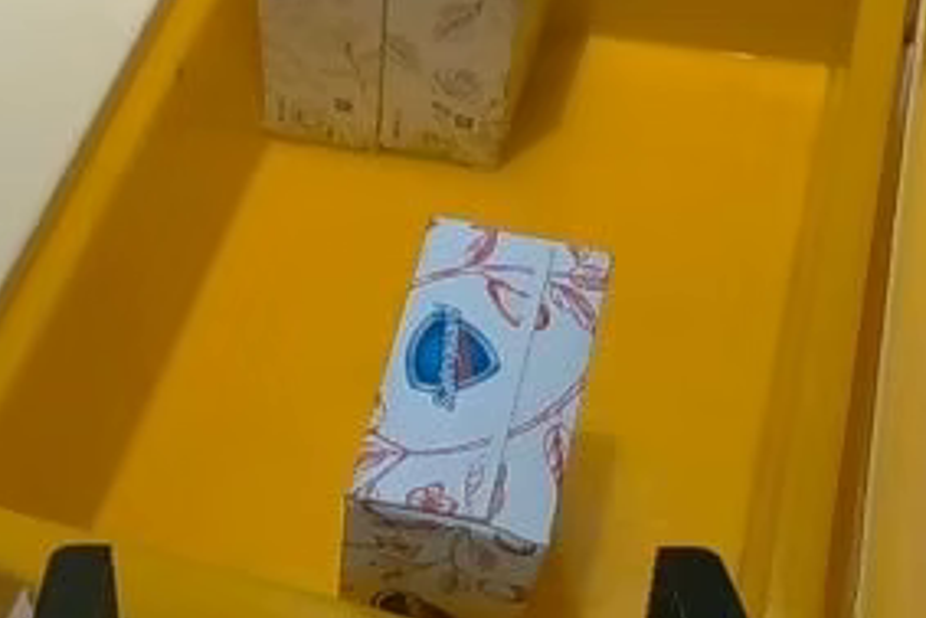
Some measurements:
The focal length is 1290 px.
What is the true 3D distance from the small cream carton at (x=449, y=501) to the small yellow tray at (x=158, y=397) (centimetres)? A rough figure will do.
About 15 cm
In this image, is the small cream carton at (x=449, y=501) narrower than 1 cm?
Nope
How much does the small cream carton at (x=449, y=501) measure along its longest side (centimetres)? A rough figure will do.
About 7 cm
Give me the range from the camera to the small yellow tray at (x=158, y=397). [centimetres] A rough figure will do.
About 35 cm
